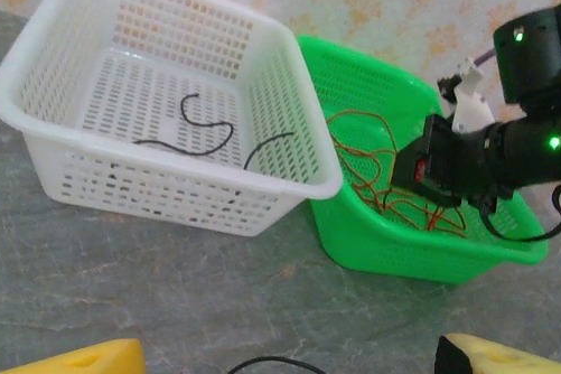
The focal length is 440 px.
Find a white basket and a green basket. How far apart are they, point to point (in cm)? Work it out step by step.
White basket: at (123, 40), depth: about 55.4 cm
Green basket: at (364, 239), depth: about 40.3 cm
Gap in the image plane: about 36.3 cm
Depth gap = 55.4 - 40.3 = 15.1 cm
Straight-line distance = sqrt(gap in the image plane^2 + depth gap^2) = sqrt(36.3^2 + 15.1^2) = 39.3 cm
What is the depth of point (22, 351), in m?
0.28
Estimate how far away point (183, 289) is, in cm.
35.8
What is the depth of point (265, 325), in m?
0.37
